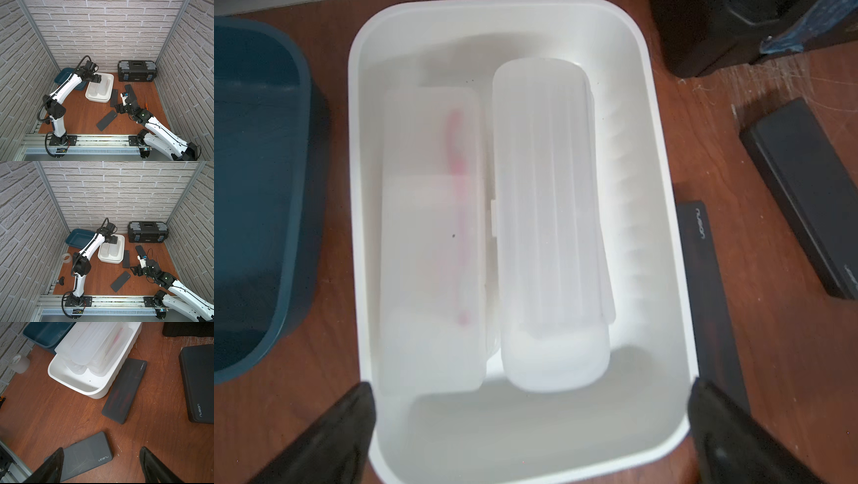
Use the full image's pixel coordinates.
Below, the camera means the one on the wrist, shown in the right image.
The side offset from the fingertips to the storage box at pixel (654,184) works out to 4.0in right.
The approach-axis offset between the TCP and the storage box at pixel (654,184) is 7.6in.
